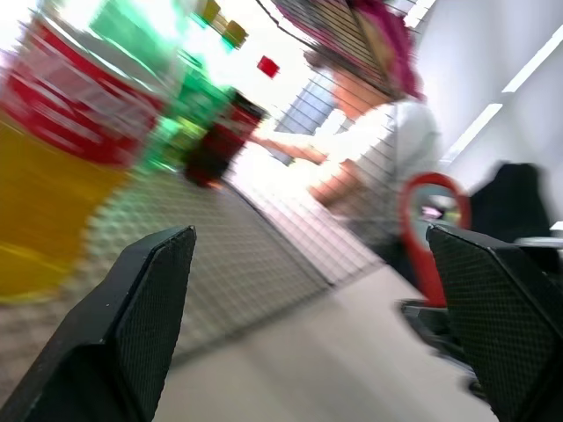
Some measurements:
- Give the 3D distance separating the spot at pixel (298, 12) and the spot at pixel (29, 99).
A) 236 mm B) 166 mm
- A) 236 mm
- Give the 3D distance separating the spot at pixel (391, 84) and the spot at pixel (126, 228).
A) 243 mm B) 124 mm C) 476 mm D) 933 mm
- A) 243 mm
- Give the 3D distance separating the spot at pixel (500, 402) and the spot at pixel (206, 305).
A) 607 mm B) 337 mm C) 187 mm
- C) 187 mm
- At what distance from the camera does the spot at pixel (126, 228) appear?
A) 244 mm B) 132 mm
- A) 244 mm
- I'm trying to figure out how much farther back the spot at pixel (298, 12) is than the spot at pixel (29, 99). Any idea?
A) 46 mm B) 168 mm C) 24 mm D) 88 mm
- B) 168 mm
